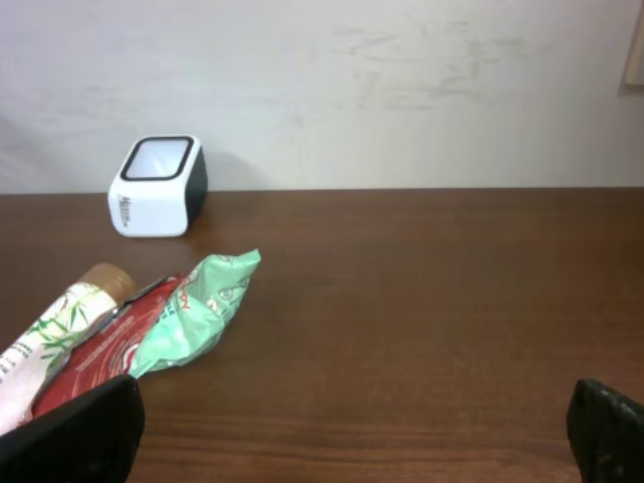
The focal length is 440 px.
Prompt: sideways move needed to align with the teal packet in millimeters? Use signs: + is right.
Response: -116

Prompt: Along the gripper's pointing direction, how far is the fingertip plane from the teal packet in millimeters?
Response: 210

